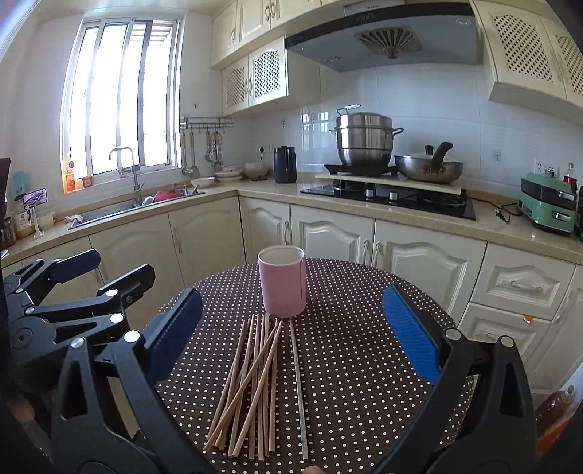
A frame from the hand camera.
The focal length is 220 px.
Prompt: Which of the black kettle at x=285, y=170 and the steel pot at x=364, y=140 is the camera farther from?
A. the black kettle B. the steel pot
Response: A

Prompt: Distance from camera to the brown polka-dot cloth at x=346, y=346: does it exceed 20 inches?
A. Yes B. No
Response: B

Prompt: Compare the depth of the cream kitchen counter at x=364, y=208 and the pink cup at x=282, y=279; which is closer to the camera?
A. the cream kitchen counter B. the pink cup
Response: B

Prompt: Find the distance between the spot at x=329, y=177 and the camera.
A. 128 inches B. 71 inches C. 39 inches D. 233 inches
Response: C

Prompt: Range to the spot at x=275, y=380?
A. 10 inches B. 45 inches C. 21 inches
Response: A

Prompt: The spot at x=421, y=238 nearer to the lens than the spot at x=403, y=173?
A. No B. Yes
Response: B

Prompt: Let me know the depth of the pan at x=428, y=170.
A. 28 inches B. 57 inches
Response: A

